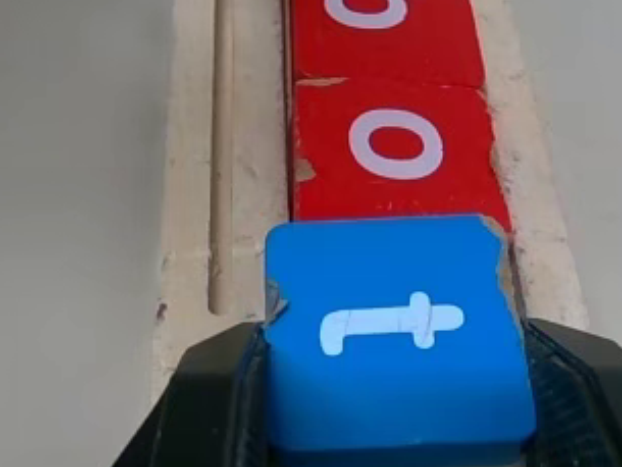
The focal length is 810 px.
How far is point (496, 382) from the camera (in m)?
0.09
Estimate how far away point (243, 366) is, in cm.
8.3
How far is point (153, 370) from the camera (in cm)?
10.9
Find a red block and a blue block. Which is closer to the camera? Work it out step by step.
Red block: pixel (372, 15), depth ~ 12.9 cm
Blue block: pixel (398, 368), depth ~ 8.9 cm
Comparison: 8.9 < 12.9
Answer: blue block
